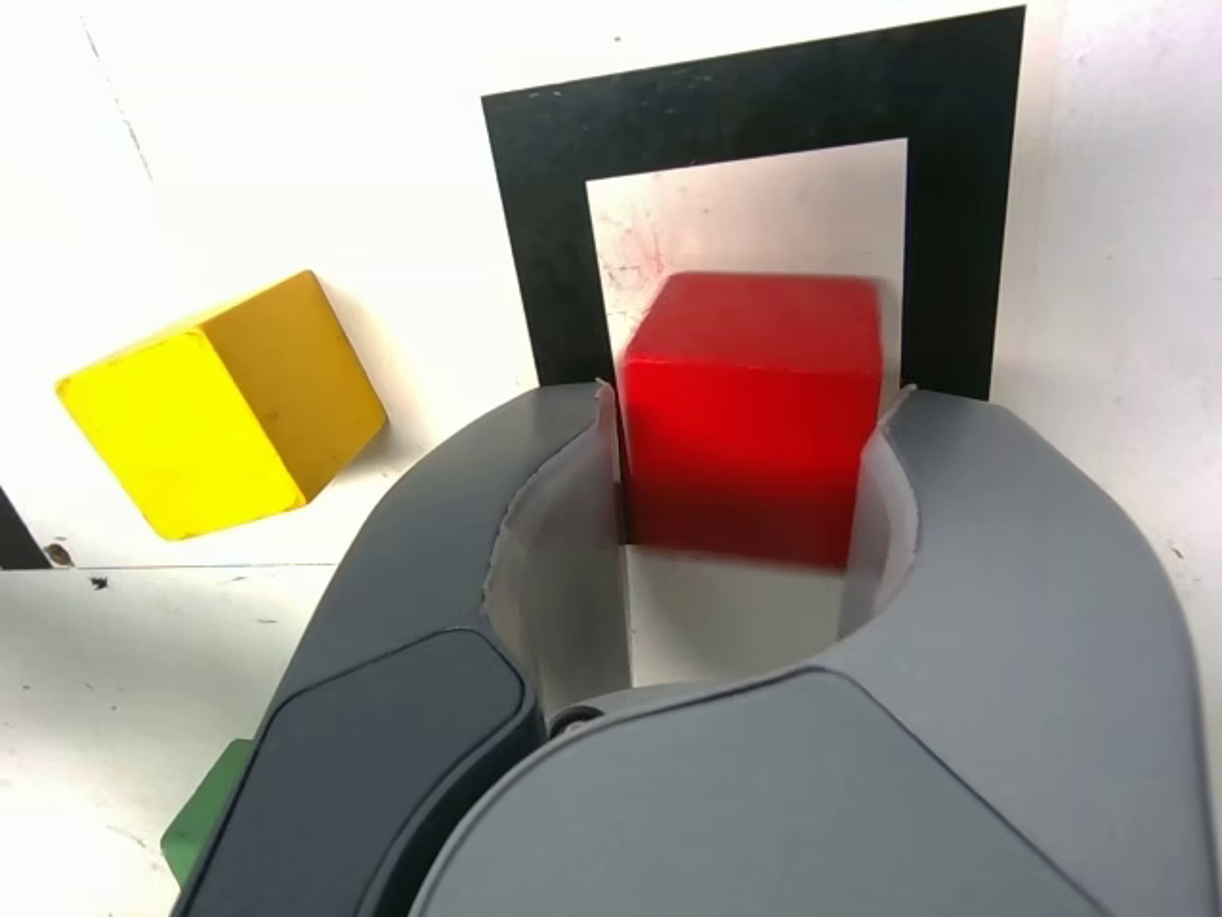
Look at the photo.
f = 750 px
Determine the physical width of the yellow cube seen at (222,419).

around 5.5 cm

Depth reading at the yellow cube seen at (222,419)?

around 14.3 cm

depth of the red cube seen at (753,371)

around 11.2 cm

